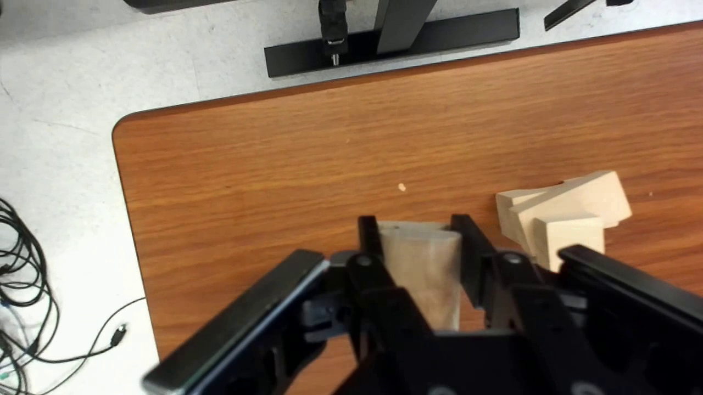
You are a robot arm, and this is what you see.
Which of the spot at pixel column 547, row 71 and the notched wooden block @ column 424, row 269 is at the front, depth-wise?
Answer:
The notched wooden block @ column 424, row 269
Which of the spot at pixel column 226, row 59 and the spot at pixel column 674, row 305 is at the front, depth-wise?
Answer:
The spot at pixel column 674, row 305
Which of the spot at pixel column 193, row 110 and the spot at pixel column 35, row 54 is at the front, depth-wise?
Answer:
The spot at pixel column 193, row 110
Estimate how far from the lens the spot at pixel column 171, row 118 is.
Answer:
27.8 cm
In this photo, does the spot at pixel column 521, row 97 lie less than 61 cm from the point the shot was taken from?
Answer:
Yes
